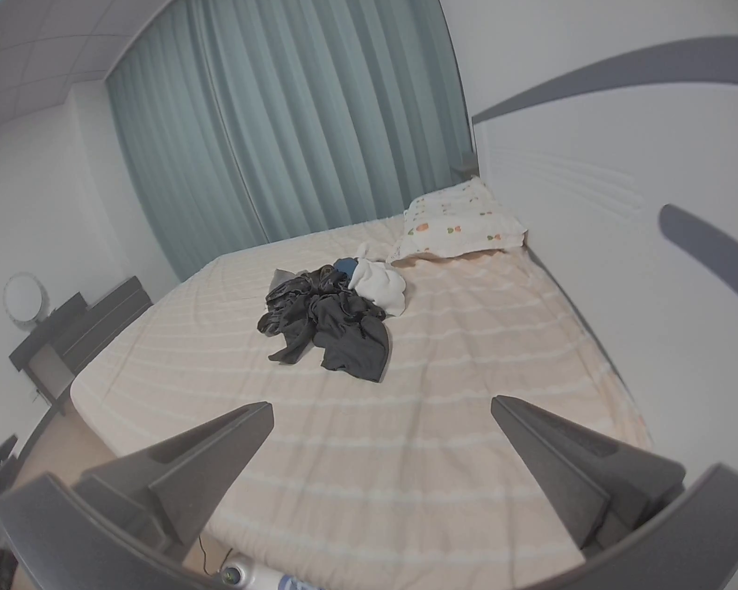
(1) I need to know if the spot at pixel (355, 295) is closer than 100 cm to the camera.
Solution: yes
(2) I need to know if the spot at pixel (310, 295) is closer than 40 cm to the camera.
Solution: no
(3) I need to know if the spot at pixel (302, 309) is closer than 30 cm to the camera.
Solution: no
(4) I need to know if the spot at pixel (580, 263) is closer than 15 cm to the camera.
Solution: no
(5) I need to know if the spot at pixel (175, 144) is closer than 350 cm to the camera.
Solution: yes
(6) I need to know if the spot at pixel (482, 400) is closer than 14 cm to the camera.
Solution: no
